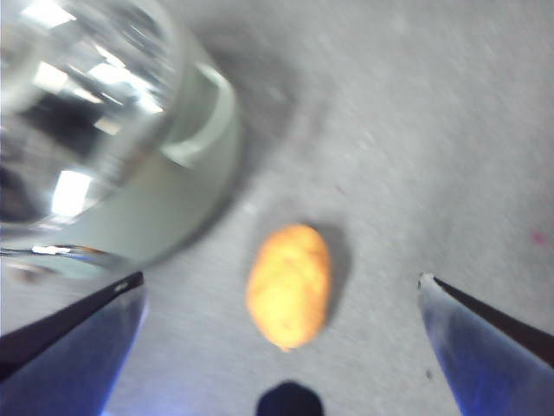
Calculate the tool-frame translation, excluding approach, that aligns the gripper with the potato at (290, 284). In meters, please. right 0.005 m, down 0.086 m
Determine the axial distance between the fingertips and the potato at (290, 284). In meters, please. 0.133 m
